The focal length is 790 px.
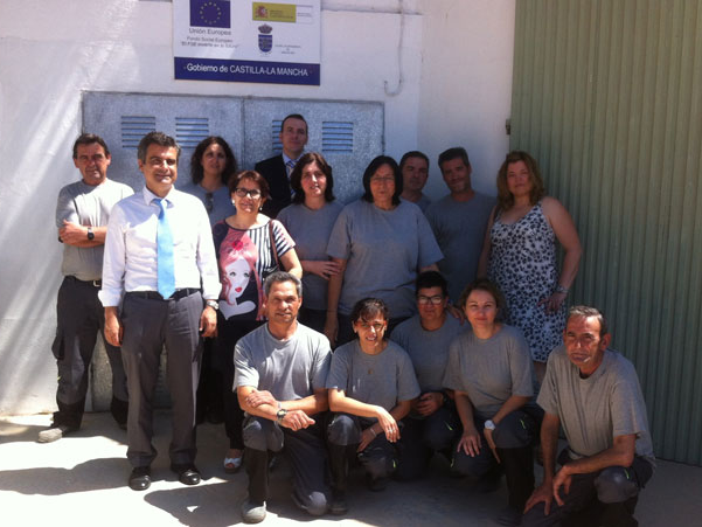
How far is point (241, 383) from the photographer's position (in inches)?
150

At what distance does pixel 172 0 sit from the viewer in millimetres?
5172

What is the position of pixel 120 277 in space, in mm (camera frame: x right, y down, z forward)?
(-1179, 72, 4035)

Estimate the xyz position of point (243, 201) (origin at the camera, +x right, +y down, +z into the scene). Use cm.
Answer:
(-58, -33, 425)

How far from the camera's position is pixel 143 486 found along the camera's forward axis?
4.00m

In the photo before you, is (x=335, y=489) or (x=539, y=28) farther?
(x=539, y=28)

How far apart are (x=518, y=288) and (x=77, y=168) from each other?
2.90 meters

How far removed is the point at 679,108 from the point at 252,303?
2.61 m

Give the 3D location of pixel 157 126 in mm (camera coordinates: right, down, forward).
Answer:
(-1286, -906, 5220)

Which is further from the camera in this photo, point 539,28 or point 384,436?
point 539,28

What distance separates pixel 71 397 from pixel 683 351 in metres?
3.63

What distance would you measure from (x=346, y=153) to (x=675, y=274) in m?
2.31

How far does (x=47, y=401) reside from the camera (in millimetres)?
5248

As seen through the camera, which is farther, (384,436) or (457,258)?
(457,258)

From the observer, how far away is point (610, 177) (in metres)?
4.67

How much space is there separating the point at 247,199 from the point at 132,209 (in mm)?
602

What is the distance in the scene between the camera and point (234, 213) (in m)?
4.83

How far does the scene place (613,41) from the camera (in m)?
4.63

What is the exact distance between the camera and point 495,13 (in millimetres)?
5275

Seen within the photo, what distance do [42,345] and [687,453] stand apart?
13.3ft

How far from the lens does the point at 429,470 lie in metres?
4.38
